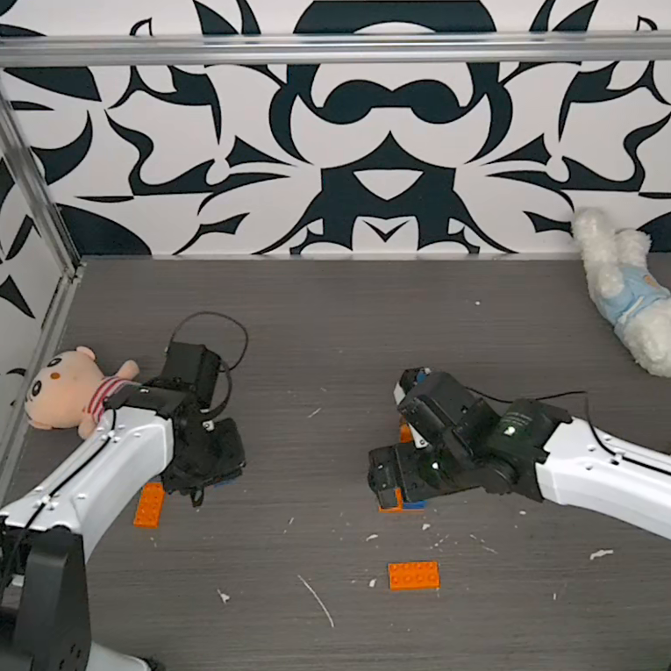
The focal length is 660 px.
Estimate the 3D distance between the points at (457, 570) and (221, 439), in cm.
35.5
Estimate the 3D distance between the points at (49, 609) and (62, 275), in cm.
96.3
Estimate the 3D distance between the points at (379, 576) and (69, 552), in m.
0.51
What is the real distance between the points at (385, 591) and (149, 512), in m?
0.34
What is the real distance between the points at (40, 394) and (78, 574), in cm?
55.8
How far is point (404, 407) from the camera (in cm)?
65.6
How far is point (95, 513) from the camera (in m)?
0.50
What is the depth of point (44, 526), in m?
0.46
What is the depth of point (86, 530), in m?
0.48
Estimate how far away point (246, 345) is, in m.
0.78
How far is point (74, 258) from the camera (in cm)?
125.7
